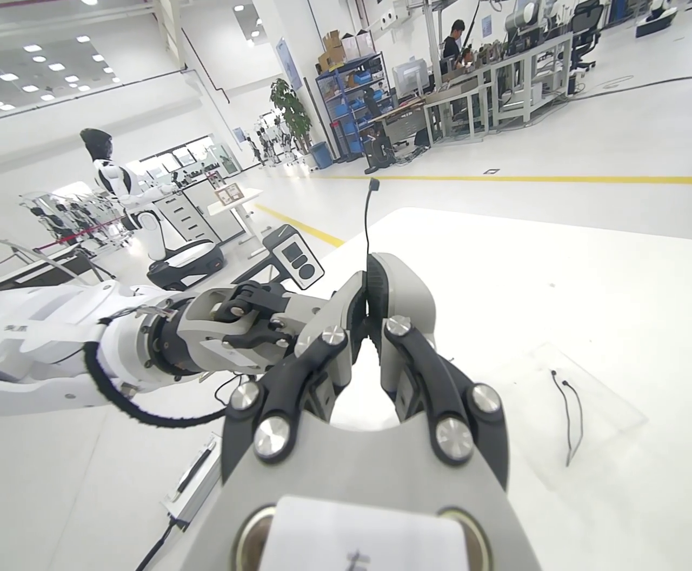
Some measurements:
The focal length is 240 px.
am i right that point (108, 160) is further from camera than point (165, 133)
Return a boolean.
=> False
What's the depth of point (277, 35) in this frame?
=> About 395 cm.
Estimate how far from the lens point (128, 176) is.
=> About 209 cm.
